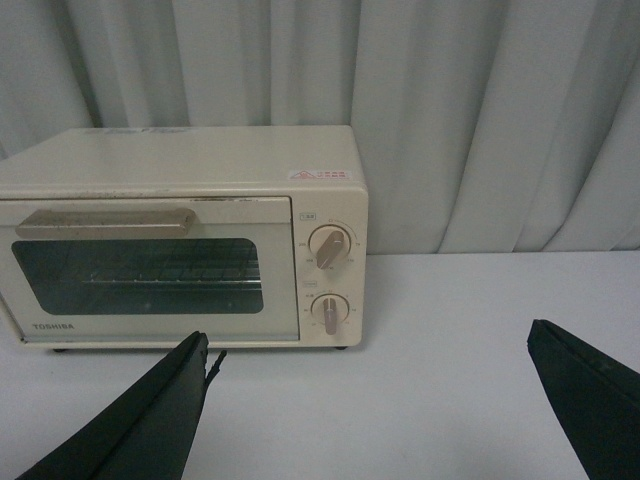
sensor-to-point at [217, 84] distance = 18.5 inches
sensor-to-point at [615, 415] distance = 2.9 inches
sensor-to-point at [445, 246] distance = 24.1 inches
